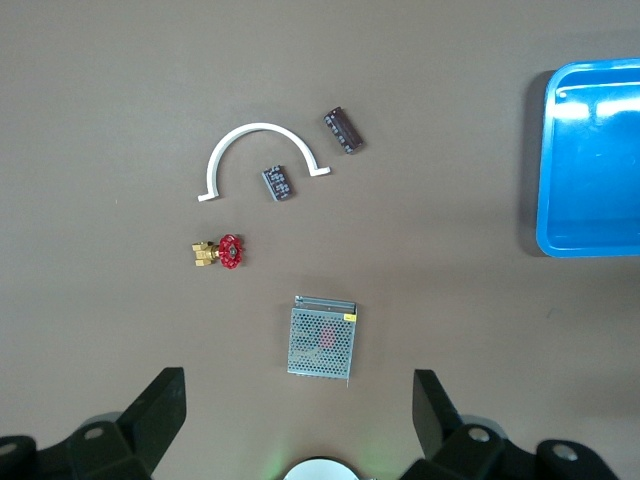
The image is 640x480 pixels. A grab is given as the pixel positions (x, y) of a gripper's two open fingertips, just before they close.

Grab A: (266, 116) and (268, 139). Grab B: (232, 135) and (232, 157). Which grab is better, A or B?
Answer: A

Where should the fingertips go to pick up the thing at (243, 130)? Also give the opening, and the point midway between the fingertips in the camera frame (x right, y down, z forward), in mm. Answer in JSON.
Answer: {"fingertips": [[249, 118], [254, 139]], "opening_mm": 30, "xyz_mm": [-104, -169, 567]}

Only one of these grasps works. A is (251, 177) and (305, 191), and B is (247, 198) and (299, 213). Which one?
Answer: A

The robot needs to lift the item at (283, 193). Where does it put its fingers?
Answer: [[264, 189], [293, 176]]

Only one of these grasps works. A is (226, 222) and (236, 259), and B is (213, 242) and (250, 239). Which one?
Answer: B

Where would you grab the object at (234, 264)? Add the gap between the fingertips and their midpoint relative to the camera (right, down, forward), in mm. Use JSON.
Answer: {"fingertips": [[213, 251], [251, 247]], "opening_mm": 61, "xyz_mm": [-140, 8, 599]}

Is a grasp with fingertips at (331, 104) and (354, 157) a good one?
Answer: Yes

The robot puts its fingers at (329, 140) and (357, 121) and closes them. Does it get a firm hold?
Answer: Yes

